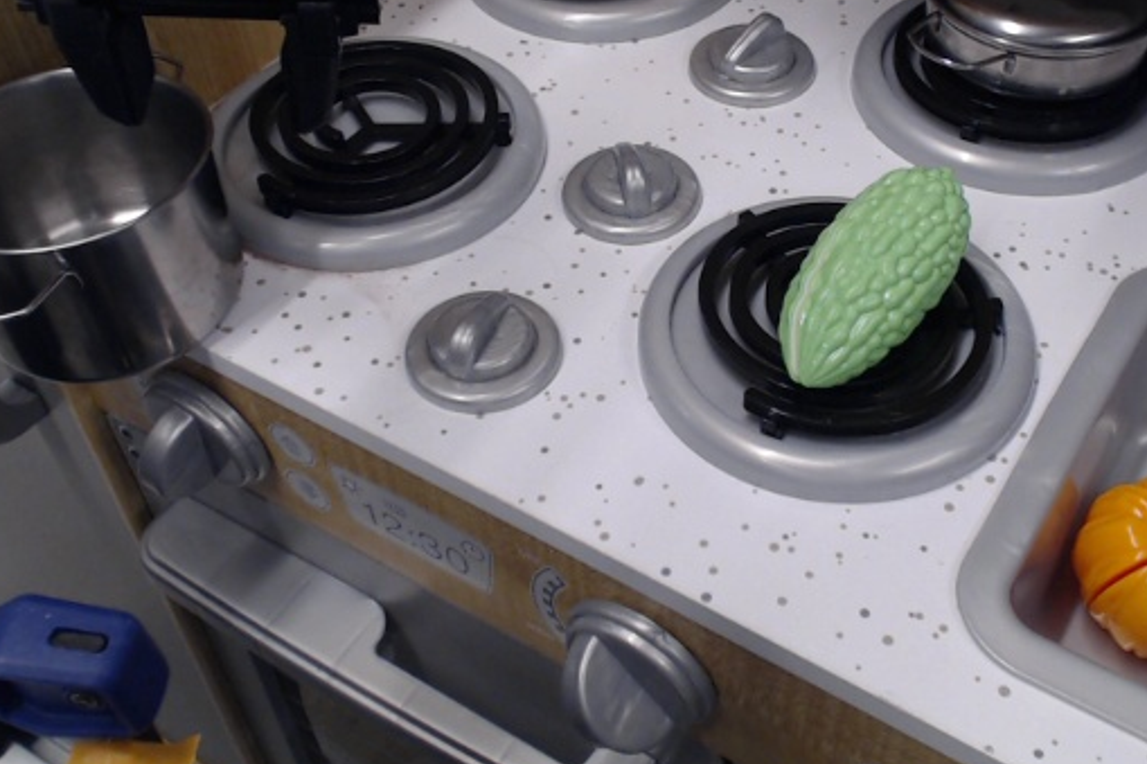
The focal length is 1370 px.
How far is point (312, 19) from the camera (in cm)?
38.8
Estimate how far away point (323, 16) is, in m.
0.39
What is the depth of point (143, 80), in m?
0.43
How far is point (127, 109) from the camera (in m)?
0.41
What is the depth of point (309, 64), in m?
0.40
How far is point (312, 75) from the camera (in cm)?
40.5
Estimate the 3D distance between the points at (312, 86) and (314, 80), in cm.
0.3
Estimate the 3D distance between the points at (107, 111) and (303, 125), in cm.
5.7
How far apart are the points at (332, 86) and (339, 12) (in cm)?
2.4
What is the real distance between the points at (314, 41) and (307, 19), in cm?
0.8
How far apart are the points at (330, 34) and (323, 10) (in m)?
0.009
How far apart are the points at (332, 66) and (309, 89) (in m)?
0.01
